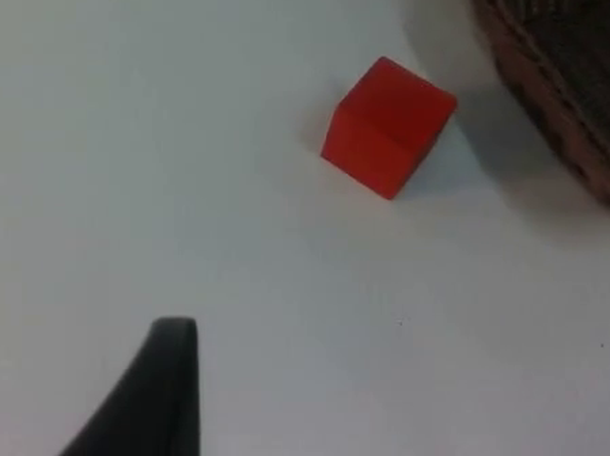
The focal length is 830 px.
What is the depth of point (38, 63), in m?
0.512
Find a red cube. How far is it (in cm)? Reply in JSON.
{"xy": [387, 124], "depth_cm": 44.0}
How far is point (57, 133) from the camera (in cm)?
48.3
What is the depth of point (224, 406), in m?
0.400
